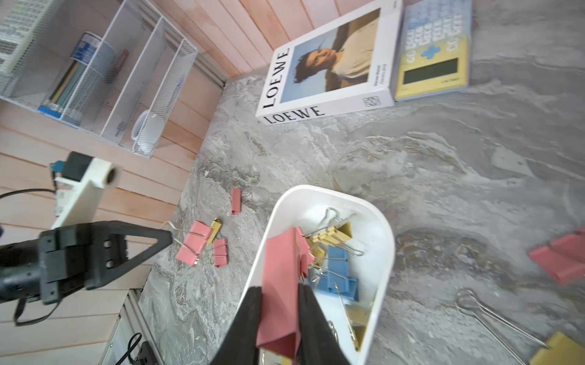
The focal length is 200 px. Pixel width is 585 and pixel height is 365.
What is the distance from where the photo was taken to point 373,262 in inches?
10.23

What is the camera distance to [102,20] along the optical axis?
491 millimetres

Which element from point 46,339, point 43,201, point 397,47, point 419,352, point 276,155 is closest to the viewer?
point 419,352

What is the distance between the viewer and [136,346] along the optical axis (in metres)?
0.52

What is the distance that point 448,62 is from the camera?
0.880 ft

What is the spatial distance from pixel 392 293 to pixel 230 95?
645 mm

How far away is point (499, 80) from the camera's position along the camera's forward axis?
0.24m

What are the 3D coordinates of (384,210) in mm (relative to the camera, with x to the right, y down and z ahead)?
(139, 38, 273)

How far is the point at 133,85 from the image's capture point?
50.9 cm

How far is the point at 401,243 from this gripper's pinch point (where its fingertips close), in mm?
214

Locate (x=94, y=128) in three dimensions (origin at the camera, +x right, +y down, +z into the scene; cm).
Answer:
(-46.6, -12.0, 51.2)

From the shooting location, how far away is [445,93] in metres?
0.27

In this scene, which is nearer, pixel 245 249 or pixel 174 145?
pixel 245 249

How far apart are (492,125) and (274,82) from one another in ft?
1.21

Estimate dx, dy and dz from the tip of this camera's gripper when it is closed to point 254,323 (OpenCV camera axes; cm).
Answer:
(-0.9, -0.5, -2.6)

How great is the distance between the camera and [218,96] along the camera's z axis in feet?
2.45

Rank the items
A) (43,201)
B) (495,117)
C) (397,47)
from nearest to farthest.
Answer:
(495,117) → (397,47) → (43,201)

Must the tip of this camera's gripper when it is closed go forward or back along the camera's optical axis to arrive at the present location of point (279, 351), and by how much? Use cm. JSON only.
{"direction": "back", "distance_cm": 2.3}

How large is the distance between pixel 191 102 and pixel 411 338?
75.3 centimetres

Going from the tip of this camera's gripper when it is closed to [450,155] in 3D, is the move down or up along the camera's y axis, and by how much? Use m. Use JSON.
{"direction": "up", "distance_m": 0.078}

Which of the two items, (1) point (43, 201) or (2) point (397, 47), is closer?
(2) point (397, 47)

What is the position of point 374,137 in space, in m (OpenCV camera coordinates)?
(0.145, -0.062, 0.315)

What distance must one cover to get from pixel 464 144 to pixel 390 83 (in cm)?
11.7

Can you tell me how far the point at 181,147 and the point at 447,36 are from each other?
69.4 cm

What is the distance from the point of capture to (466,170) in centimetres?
23.4

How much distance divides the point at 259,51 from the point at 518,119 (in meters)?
0.56
